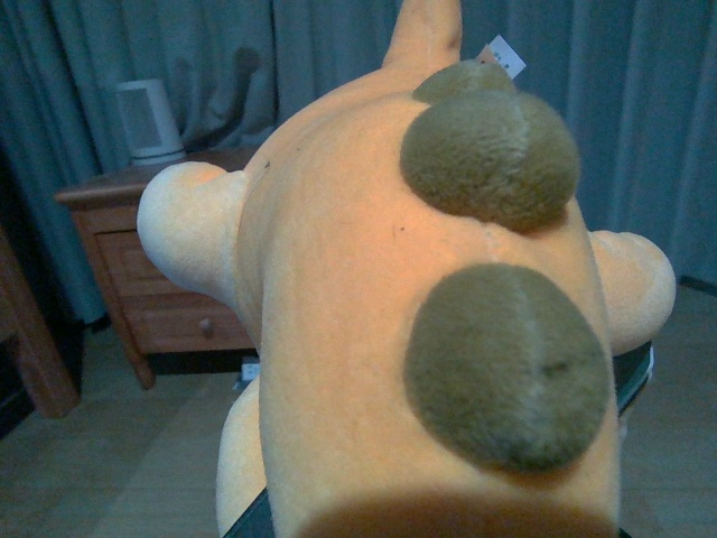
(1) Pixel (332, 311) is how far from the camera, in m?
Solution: 0.061
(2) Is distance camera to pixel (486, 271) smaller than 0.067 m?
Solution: Yes
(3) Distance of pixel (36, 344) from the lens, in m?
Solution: 0.934
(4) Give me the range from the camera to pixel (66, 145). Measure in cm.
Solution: 113.2
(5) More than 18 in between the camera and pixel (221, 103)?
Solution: Yes
